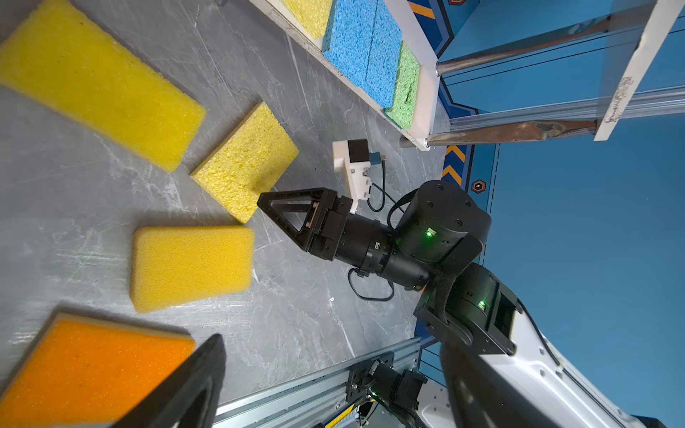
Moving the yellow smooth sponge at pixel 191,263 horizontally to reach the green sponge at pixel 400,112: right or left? right
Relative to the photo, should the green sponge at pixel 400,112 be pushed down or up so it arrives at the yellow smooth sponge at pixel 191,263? down
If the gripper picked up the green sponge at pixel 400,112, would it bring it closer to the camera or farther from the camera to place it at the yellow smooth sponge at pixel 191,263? closer
